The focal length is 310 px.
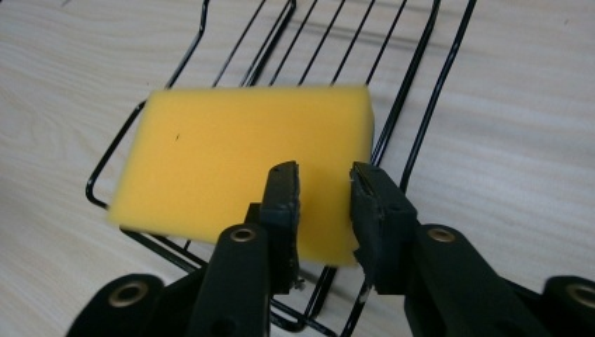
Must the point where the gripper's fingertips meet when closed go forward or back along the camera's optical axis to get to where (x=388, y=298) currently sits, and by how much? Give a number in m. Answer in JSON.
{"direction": "forward", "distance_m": 0.043}

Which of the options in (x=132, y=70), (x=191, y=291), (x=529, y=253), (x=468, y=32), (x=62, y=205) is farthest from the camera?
(x=132, y=70)

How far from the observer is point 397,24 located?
0.211 m

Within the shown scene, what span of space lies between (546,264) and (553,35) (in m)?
0.134

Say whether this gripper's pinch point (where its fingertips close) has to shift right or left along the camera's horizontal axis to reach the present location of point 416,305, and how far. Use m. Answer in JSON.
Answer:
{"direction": "right", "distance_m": 0.018}

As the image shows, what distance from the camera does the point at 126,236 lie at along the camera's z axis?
0.680 feet

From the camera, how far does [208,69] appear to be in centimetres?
24.1

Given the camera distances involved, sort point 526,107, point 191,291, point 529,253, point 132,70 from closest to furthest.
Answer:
point 191,291, point 529,253, point 526,107, point 132,70

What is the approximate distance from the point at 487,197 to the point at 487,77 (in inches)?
2.93

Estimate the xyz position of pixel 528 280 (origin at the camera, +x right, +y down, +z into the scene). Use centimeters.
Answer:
(11.0, 5.3, 14.3)

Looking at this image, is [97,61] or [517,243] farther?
[97,61]

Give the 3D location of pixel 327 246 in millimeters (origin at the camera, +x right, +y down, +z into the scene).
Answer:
(11, 29, 112)

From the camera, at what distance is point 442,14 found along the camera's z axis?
204 mm

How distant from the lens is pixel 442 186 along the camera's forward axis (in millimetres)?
167

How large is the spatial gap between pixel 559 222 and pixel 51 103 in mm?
385

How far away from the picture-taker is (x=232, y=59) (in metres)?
0.238

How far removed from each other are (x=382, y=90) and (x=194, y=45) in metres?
0.161

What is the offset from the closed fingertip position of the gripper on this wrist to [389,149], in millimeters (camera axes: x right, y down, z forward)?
(46, -18, 70)

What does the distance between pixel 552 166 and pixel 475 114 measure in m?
0.046

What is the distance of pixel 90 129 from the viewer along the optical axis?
25.1 centimetres

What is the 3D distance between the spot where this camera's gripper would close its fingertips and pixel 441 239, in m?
0.050

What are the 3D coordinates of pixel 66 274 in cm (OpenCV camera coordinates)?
(-16.0, 7.4, 21.0)

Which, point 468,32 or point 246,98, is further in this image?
point 468,32

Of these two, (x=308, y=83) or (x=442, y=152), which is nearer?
(x=442, y=152)

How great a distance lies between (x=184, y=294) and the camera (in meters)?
0.063

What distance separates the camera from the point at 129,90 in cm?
25.5

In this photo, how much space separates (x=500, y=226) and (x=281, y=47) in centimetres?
18.4
